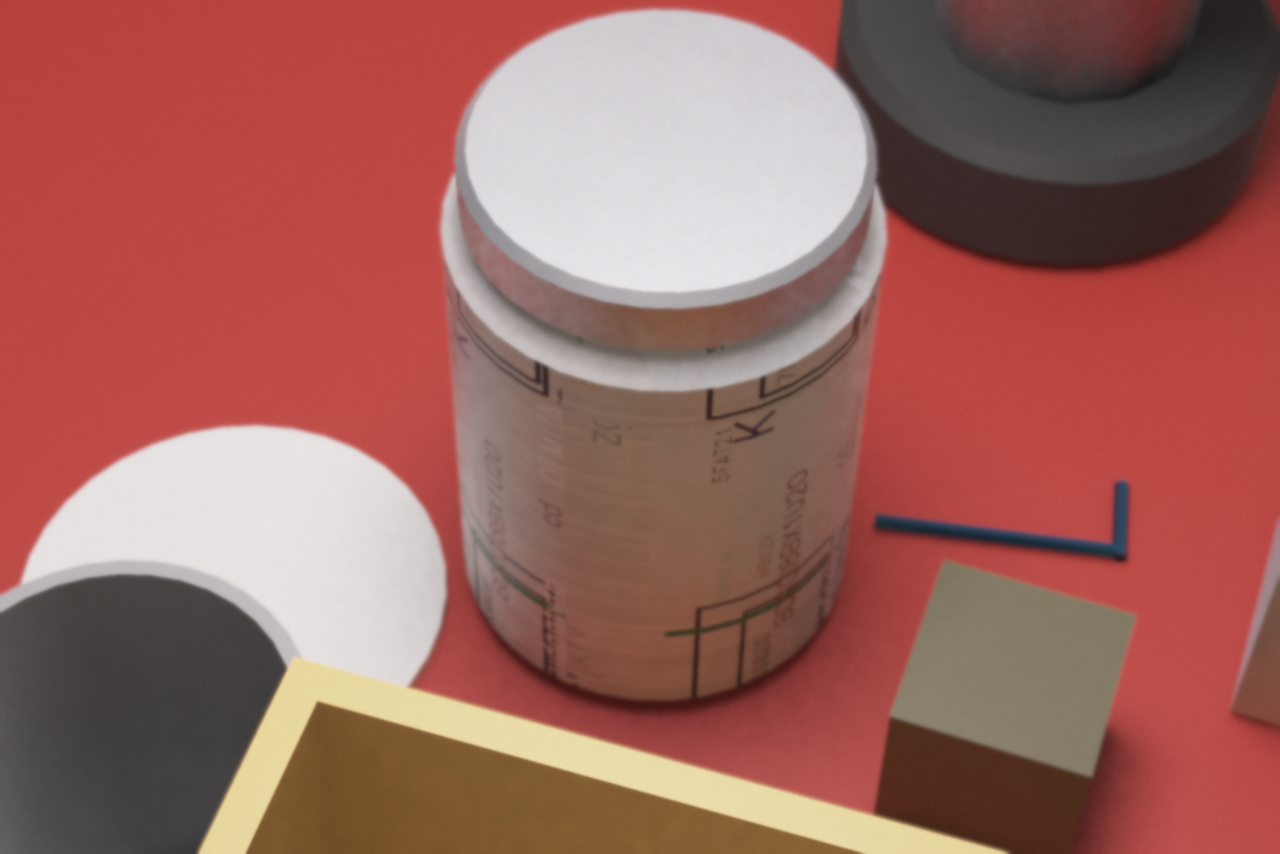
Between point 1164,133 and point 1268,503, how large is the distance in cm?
9.1

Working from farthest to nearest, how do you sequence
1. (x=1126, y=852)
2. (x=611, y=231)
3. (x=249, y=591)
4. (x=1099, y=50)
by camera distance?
(x=1099, y=50), (x=249, y=591), (x=1126, y=852), (x=611, y=231)

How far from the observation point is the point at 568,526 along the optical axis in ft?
1.54

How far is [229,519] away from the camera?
0.54 meters

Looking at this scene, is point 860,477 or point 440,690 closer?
point 440,690

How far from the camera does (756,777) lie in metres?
0.51

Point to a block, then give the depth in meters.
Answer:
[1001,713], 0.469 meters

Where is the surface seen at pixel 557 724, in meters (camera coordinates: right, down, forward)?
(-0.017, 0.062, 0.512)

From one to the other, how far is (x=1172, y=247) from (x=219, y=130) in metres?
0.24

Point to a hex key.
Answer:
(1027, 538)

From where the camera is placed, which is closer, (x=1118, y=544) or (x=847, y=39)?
(x=1118, y=544)

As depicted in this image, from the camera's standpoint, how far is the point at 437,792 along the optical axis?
38.3cm

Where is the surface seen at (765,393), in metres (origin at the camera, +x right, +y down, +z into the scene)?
(0.022, -0.006, 0.439)

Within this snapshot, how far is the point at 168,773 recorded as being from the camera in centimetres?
46.4

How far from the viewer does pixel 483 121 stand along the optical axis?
1.464 ft

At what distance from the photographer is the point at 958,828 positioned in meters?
0.49

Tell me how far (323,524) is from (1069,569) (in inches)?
6.43

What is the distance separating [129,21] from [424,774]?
328 millimetres

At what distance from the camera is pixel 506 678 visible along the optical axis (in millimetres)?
519
